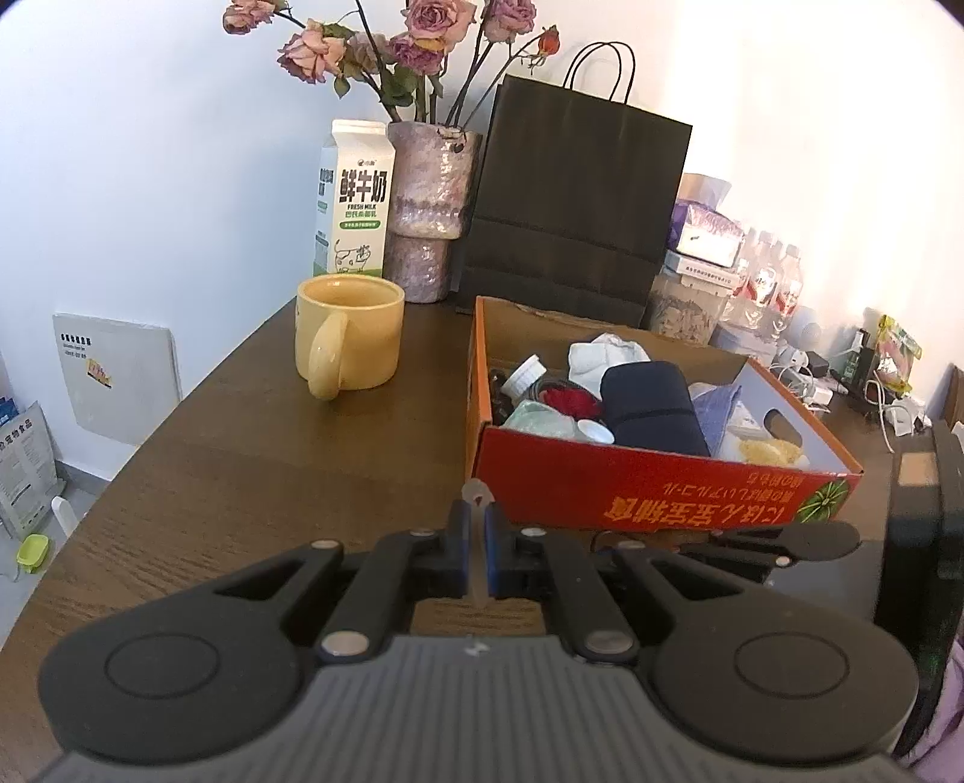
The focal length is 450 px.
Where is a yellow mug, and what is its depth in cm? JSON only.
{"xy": [350, 344], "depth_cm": 35.1}
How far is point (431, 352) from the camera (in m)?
0.477
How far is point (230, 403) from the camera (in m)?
0.329
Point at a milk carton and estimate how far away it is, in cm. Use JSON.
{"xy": [356, 193], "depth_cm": 47.0}
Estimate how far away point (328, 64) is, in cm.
35.8
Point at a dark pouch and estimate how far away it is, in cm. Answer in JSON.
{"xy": [651, 410], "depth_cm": 32.2}
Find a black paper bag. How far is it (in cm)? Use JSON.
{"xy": [579, 211], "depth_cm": 53.1}
